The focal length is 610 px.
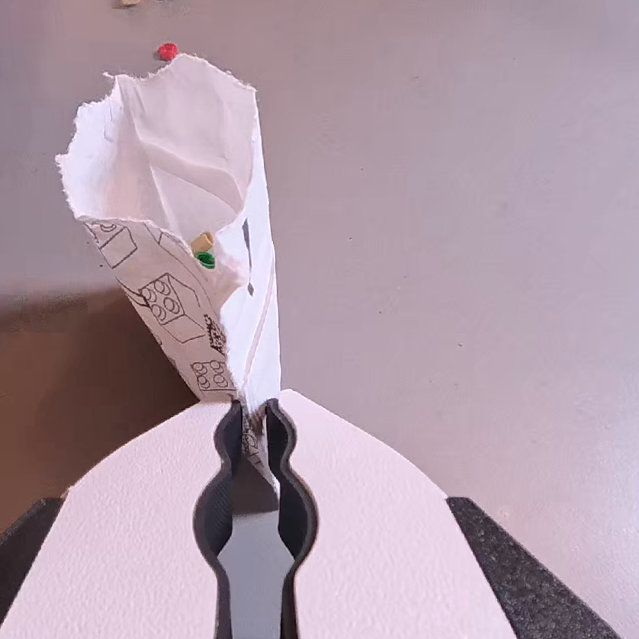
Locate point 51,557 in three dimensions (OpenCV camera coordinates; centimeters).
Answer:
(-3.7, 3.3, 7.6)

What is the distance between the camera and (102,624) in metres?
0.07

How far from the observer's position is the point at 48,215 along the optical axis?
232 mm

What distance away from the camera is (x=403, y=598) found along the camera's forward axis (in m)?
0.07

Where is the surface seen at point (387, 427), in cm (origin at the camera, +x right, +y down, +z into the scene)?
(1.9, 3.3, 17.9)

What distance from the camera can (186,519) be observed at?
0.09 meters

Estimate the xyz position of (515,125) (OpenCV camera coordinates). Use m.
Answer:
(0.071, -0.068, 0.257)

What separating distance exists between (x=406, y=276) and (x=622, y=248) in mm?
70

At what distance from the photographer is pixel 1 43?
0.30 meters

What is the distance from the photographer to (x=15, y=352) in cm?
19.4

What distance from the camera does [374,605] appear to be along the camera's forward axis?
0.239 feet

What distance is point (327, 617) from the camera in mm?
71

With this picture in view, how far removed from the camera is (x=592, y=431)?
7.02 inches
